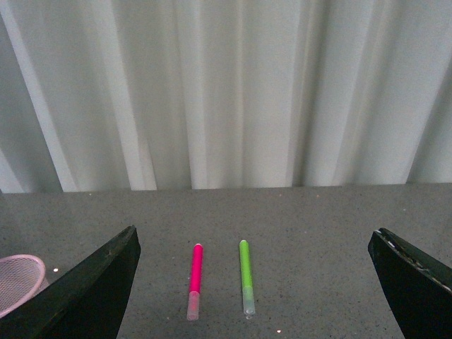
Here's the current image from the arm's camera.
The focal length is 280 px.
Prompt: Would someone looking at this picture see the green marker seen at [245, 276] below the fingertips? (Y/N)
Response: Y

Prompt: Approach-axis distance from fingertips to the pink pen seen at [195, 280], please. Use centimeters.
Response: 20.7 centimeters

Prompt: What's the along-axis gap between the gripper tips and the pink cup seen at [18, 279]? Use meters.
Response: 0.154 meters

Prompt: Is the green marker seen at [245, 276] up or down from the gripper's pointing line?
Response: down

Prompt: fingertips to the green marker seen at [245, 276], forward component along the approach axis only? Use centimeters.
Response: 21.4 centimeters

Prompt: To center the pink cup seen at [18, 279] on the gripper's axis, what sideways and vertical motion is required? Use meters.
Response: left by 0.264 meters; down by 0.215 meters

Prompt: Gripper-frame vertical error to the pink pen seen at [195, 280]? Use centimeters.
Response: down by 28.1 centimeters

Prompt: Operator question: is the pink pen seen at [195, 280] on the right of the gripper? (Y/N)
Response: N

